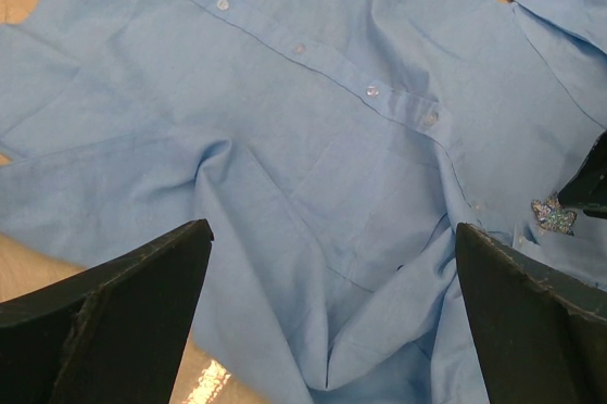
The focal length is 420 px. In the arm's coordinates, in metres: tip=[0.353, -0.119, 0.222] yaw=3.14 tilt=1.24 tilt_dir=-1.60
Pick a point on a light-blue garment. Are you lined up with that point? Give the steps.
Light-blue garment: at (268, 68)
Where the gripper would land if it went straight down: (322, 287)
Error right in the picture ≈ -0.056 m
Error up in the picture ≈ 0.200 m
Picture right, in the arm's axes = (cos(yaw), sin(yaw)) = (cos(3.14), sin(3.14)) = (-1.000, 0.002)
Picture up, in the arm's axes = (-sin(yaw), cos(yaw)) = (-0.002, -1.000)
Move = error right × picture right + error up × picture up = -0.056 × (-1.000, 0.002) + 0.200 × (-0.002, -1.000) = (0.056, -0.200) m
Goal = tip + move = (0.353, -0.119) + (0.056, -0.200) = (0.409, -0.319) m
Distance to move = √(0.056² + (-0.200)²) = 0.208 m
Lined up (within 0.02 m)? 0.208 ≥ 0.02, so no
